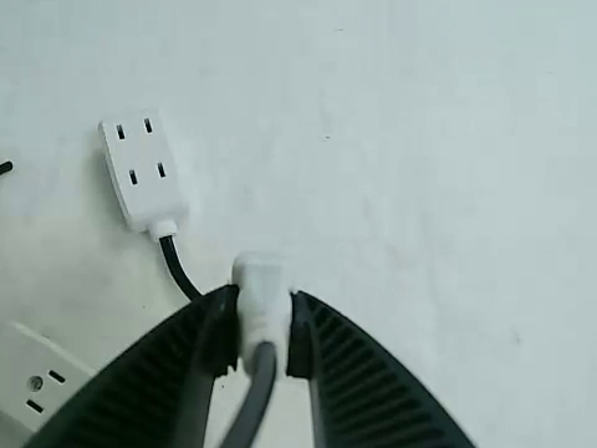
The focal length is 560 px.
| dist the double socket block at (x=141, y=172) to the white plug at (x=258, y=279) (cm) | 12 |
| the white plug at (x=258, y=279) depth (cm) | 14 |
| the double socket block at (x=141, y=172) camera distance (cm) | 23 |
